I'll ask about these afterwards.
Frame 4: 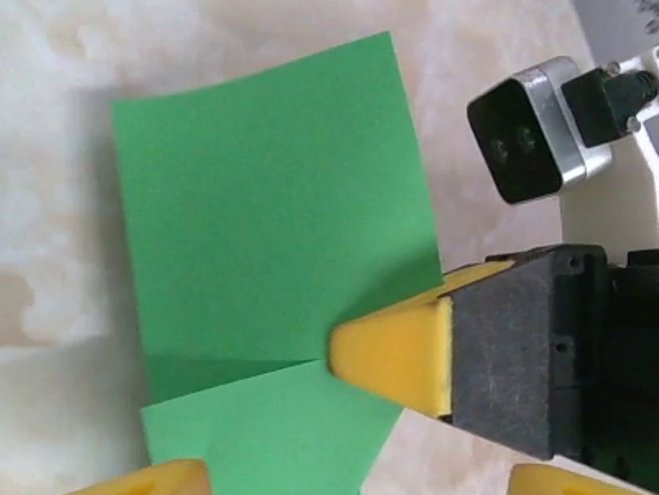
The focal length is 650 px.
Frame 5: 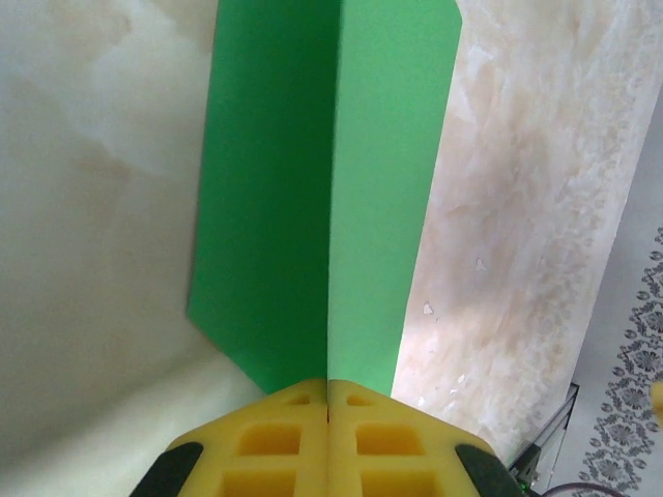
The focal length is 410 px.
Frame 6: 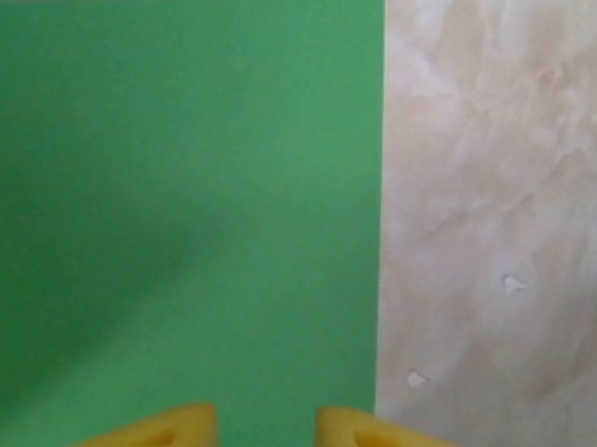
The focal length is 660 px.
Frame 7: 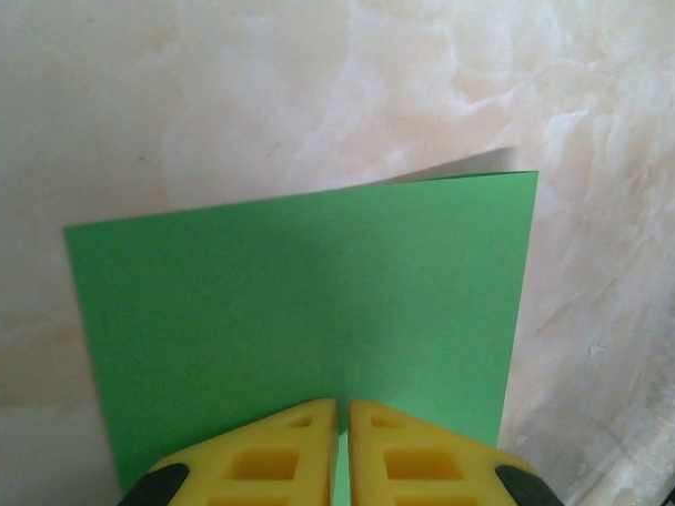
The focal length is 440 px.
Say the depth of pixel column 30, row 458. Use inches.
2.3

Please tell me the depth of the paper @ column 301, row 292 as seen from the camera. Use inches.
3.1

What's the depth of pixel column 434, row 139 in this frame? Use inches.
3.6

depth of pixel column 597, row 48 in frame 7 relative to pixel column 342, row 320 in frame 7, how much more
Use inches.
1.4

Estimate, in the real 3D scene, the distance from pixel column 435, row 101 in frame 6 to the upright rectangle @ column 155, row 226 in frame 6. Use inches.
3.6

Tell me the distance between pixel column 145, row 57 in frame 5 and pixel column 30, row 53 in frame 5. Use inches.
0.7

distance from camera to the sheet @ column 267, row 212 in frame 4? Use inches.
7.7

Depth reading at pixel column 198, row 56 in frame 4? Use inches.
11.0

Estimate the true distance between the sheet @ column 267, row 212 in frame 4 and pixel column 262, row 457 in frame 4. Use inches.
2.8

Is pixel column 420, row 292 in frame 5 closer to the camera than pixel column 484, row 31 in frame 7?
Nope

